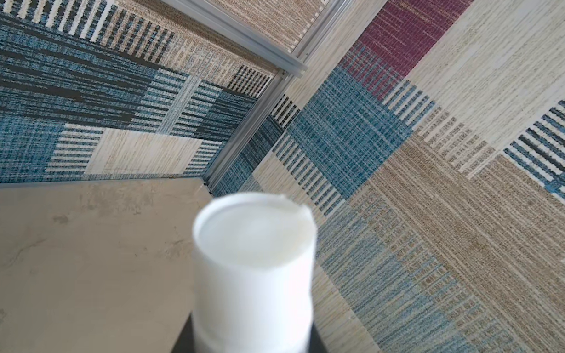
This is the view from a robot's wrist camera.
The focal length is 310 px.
Taking depth into account, what's the distance between point (x=106, y=167) and point (x=204, y=81)? Tell me briefly. Answer: I'd say 10.2 inches.
How far back from the lens is point (x=510, y=34)? Tell me briefly. Answer: Roughly 21.4 inches from the viewpoint.
Is point (x=204, y=81) farther from the camera than point (x=177, y=56)? Answer yes or no. Answer: Yes.
